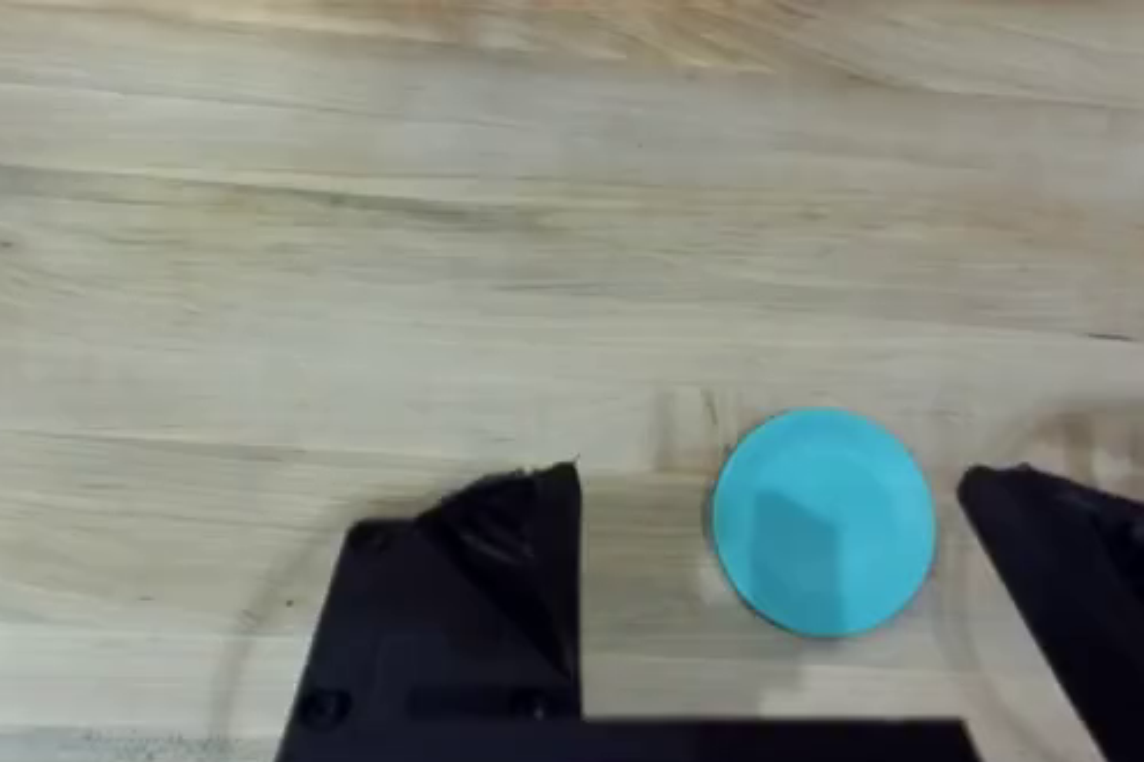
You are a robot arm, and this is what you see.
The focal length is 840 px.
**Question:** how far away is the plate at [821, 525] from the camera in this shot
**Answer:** It's 43.1 cm away.

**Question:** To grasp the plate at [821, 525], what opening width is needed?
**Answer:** 11.7 cm

